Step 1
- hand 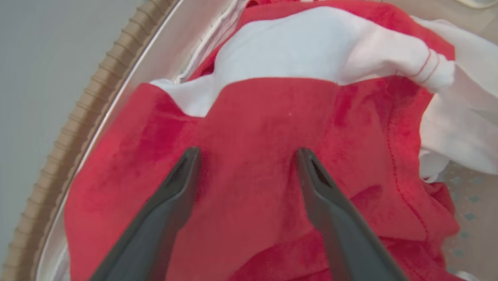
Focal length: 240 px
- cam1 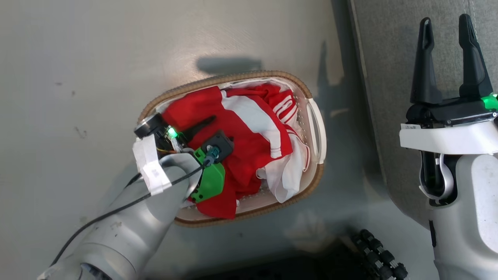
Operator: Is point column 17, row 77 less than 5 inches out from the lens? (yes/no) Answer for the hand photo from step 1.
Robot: No.
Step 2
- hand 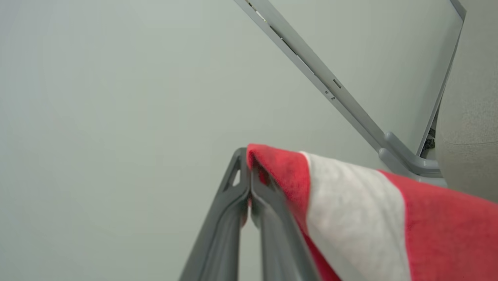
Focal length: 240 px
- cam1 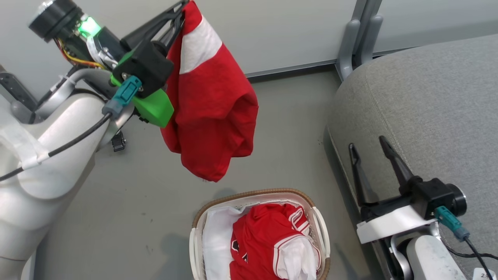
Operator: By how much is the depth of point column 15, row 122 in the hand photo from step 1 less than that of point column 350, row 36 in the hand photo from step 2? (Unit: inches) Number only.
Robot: 23.1
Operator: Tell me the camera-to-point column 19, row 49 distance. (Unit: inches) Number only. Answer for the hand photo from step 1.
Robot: 8.9
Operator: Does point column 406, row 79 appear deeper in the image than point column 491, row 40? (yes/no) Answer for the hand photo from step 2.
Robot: Yes.
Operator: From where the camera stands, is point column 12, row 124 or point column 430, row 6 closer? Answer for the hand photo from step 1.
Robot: point column 430, row 6
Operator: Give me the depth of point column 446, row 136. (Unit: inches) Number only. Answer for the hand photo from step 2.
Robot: 20.0
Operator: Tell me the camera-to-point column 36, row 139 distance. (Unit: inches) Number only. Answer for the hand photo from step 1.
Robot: 8.2
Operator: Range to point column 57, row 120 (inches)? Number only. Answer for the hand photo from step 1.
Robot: 8.2
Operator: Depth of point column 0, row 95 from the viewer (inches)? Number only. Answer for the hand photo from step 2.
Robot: 14.5
